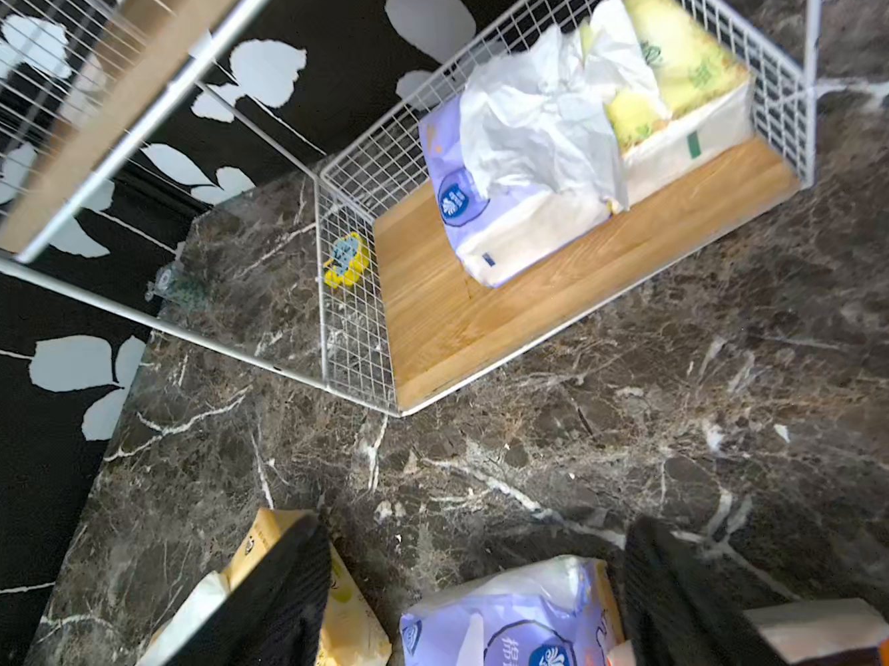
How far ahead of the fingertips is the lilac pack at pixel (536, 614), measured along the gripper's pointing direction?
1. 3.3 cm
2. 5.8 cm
2.
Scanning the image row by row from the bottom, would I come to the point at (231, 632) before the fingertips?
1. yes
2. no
1.
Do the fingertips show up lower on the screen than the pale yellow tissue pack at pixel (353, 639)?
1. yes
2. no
2.
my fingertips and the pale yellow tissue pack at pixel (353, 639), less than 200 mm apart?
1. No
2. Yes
1.
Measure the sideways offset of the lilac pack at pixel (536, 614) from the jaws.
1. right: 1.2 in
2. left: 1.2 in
1.
